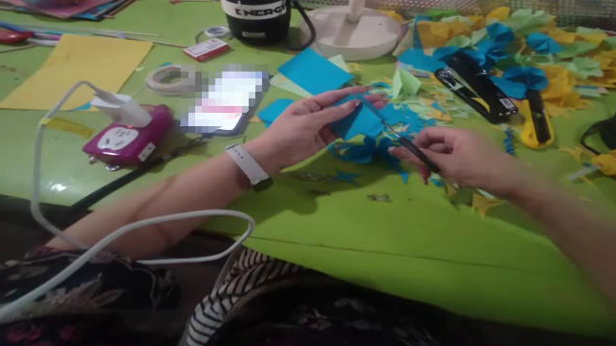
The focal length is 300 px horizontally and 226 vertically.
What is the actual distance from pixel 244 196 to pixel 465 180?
8.82 inches

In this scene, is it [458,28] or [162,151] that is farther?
[458,28]

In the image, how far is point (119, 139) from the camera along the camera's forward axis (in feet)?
1.149

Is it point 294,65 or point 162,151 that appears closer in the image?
point 162,151

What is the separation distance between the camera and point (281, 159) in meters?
0.307

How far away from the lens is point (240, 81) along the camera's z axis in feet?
1.390

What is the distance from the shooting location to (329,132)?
0.325 metres

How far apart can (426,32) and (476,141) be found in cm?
39.0

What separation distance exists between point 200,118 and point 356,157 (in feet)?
0.716

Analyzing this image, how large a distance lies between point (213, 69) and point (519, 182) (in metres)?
0.437

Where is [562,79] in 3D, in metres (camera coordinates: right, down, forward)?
(0.397, -0.186, 0.419)

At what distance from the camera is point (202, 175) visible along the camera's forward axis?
288 millimetres

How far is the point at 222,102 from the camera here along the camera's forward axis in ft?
1.340

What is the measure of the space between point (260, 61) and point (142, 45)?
0.223m

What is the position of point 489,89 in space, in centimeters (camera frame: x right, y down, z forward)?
(25.8, -15.2, 39.0)

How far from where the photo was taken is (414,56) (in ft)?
1.550

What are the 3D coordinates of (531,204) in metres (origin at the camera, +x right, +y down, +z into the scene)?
(0.188, 0.034, 0.263)

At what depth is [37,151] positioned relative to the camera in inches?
8.96

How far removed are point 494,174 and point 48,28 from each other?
30.56 inches

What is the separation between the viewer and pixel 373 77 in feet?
1.486
